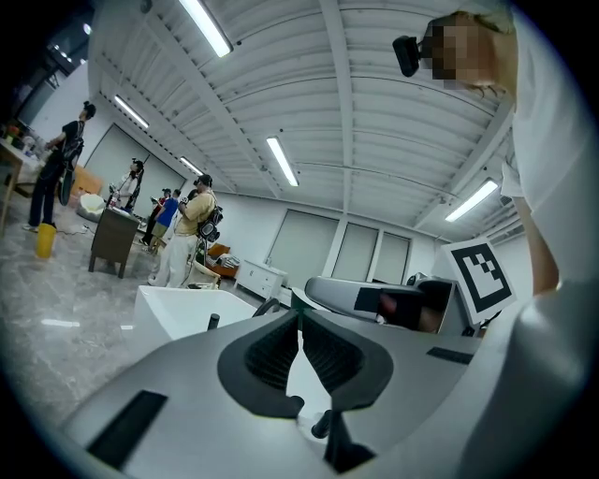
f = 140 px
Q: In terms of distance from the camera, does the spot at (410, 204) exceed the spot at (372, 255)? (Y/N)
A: N
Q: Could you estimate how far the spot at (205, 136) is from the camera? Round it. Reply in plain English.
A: Along the camera's viewing axis, the spot at (205, 136) is 2.5 metres out.
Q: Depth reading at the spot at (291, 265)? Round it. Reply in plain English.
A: The spot at (291, 265) is at a depth of 3.6 metres.
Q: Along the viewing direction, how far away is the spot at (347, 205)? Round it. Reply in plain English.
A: In this image, the depth of the spot at (347, 205) is roughly 3.2 metres.
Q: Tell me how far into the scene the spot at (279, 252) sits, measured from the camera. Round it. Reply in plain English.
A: The z-distance from the camera to the spot at (279, 252) is 3.8 metres.
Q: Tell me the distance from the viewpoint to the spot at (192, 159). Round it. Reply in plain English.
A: The spot at (192, 159) lies at roughly 3.3 metres from the camera.
